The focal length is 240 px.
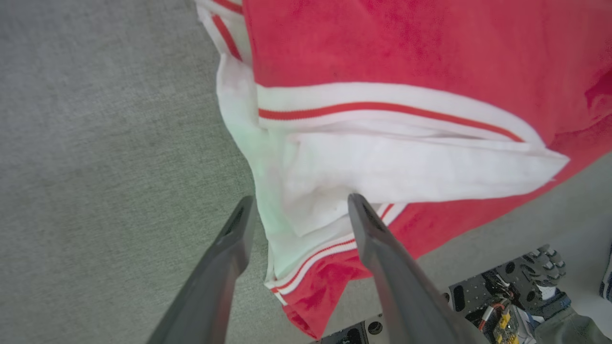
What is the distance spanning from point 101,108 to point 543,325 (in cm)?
91.9

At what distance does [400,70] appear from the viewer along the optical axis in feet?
0.377

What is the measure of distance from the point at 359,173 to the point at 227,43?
0.285 ft

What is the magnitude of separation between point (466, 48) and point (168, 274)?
7.70 inches

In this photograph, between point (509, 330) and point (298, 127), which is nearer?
point (298, 127)

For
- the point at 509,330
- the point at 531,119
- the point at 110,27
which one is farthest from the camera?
the point at 509,330

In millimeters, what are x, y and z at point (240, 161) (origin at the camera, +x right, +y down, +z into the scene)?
(-31, -1, 115)

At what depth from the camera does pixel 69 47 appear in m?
0.100

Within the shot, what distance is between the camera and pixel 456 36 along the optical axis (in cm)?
11.4

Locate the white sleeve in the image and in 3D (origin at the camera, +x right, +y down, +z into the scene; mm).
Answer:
(383, 167), at (40, 3, 120)

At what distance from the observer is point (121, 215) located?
113 mm

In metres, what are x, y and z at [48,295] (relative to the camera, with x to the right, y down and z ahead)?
(-0.138, 0.072, 0.117)

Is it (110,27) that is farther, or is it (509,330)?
(509,330)

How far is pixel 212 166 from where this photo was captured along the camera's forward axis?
114 mm

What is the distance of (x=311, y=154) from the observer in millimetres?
109

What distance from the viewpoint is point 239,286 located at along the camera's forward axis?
0.441ft

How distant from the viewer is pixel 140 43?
10.3cm

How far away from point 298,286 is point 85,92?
14.5 centimetres
